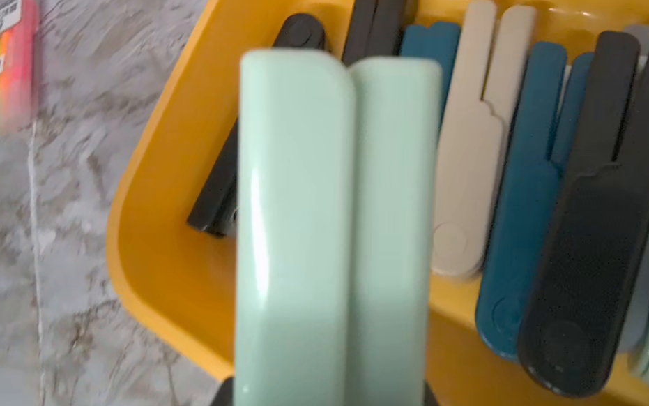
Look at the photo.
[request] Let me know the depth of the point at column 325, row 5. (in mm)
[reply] 303 mm
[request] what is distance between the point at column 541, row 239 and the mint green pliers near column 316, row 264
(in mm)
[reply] 167 mm
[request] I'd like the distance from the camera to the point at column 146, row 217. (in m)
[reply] 0.249 m
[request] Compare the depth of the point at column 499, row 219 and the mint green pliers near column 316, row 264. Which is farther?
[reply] The point at column 499, row 219
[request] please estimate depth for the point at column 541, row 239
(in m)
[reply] 0.209 m
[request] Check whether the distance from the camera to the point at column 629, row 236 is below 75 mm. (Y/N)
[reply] N
